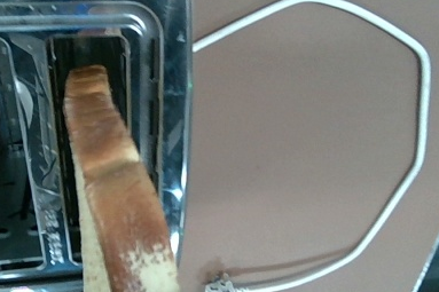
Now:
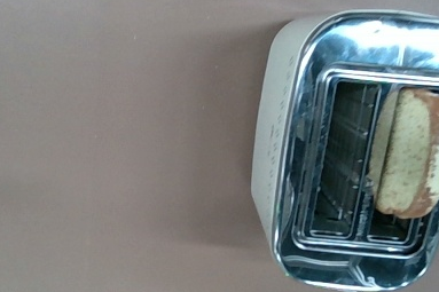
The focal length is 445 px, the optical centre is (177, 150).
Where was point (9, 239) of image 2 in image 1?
out of view
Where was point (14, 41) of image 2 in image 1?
out of view
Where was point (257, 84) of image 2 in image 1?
out of view
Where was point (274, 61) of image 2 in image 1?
out of view
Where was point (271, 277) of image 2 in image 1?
hidden
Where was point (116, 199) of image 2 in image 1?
out of view
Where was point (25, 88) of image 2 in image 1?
out of view
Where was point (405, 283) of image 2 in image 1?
out of view
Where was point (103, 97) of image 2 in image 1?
out of view
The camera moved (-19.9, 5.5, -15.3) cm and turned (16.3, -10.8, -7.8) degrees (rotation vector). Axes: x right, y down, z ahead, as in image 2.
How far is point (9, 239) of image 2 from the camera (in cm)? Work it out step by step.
In image 1: out of view, so can't triangulate
Estimated depth ≈ 61.0 cm
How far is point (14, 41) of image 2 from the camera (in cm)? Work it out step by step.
In image 1: out of view, so can't triangulate
Estimated depth ≈ 54.0 cm
